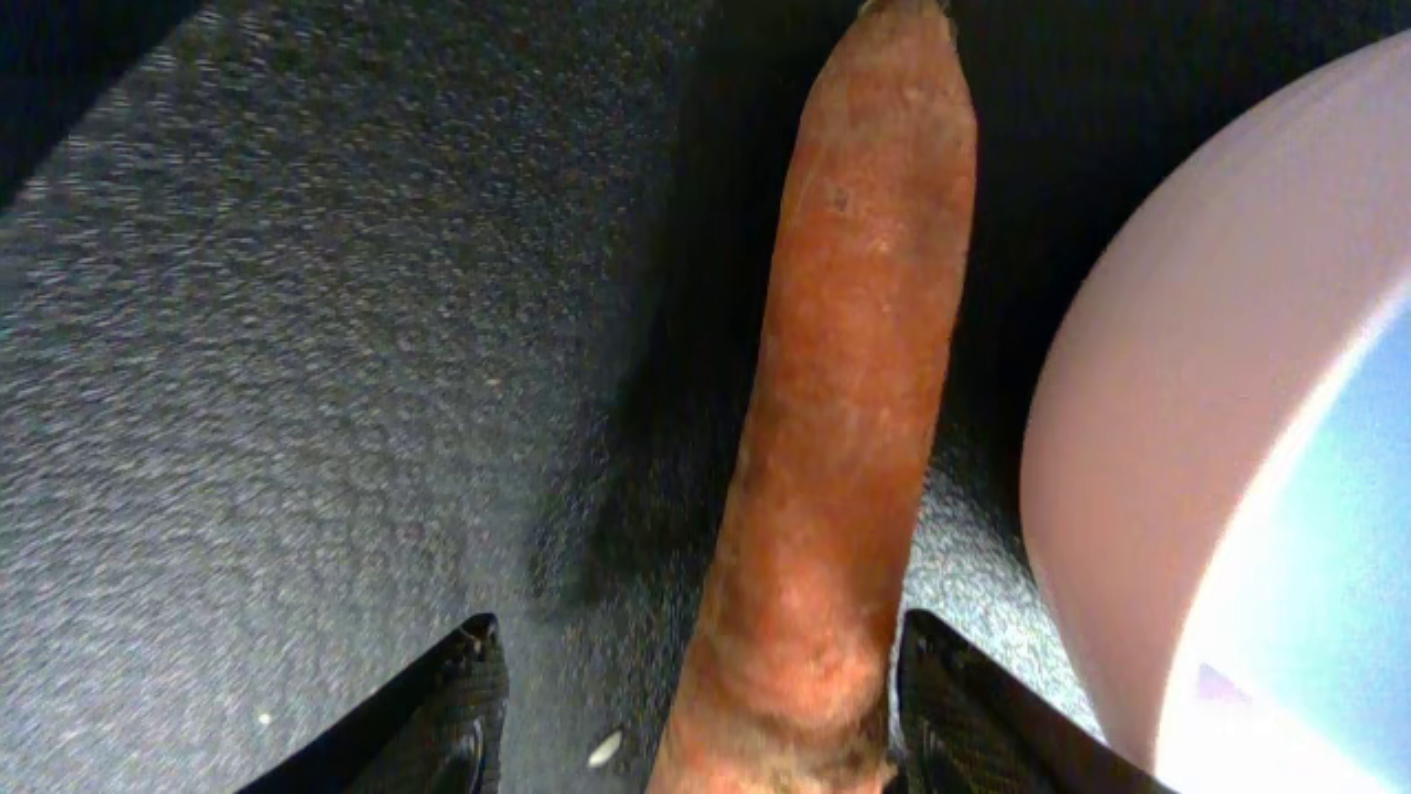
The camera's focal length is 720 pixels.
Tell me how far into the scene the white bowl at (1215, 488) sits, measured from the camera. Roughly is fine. approximately 5 centimetres
